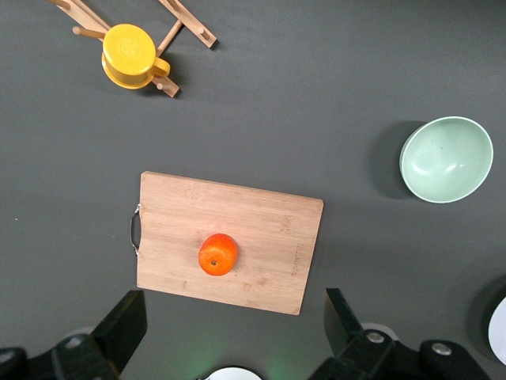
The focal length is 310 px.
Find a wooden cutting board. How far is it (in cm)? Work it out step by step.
Position in the image: (260, 237)
Edges: (140, 229), (311, 258)
Size in the image = sqrt((311 - 140)^2 + (258 - 229)^2) = 173 px
Physical size ≈ 32.9 cm
Depth = focal length * physical size / size in the image = 310 * 32.9 / 173 = 59.0 cm
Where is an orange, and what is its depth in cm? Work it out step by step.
Position in the image: (217, 255)
Edges: (211, 275), (224, 234)
Size in the image = sqrt((224 - 211)^2 + (275 - 234)^2) = 43 px
Physical size ≈ 7.4 cm
Depth = focal length * physical size / size in the image = 310 * 7.4 / 43 = 53.3 cm
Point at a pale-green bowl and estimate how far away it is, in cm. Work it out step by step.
Position in the image: (444, 158)
Edges: (428, 123), (465, 196)
Size in the image = sqrt((465 - 428)^2 + (196 - 123)^2) = 82 px
Physical size ≈ 13.1 cm
Depth = focal length * physical size / size in the image = 310 * 13.1 / 82 = 49.5 cm
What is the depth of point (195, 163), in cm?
55.3
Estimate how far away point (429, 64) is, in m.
0.485
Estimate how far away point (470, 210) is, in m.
0.539
